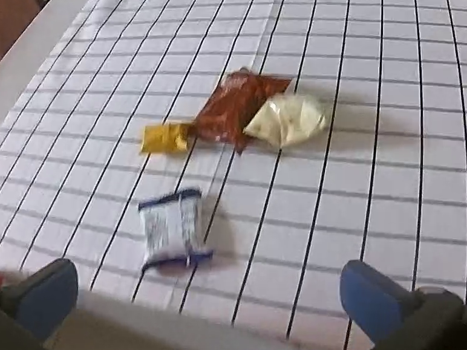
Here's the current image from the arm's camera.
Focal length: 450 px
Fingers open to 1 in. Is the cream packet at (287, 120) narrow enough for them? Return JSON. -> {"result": false}
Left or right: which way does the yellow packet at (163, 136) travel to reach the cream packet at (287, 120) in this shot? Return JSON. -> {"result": "right"}
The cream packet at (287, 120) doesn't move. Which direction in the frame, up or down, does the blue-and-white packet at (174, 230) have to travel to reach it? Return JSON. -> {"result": "up"}
